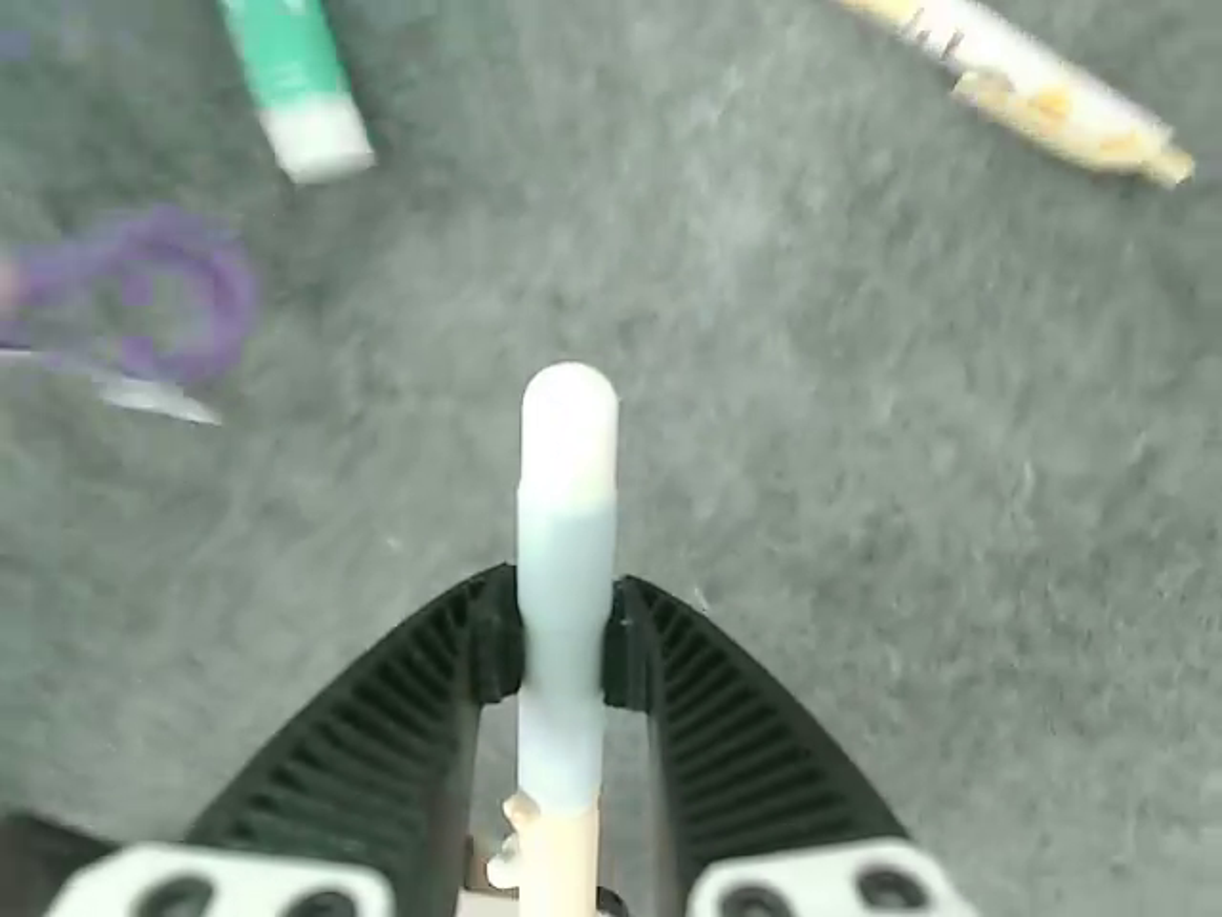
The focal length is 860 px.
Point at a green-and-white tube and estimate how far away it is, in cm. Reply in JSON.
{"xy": [293, 77], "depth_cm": 18.2}
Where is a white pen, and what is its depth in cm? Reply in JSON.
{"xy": [568, 495], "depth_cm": 11.5}
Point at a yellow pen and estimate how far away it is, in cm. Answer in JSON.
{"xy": [1014, 81], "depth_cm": 19.3}
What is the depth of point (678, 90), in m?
0.198
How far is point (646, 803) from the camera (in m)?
0.265
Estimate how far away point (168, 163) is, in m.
0.204
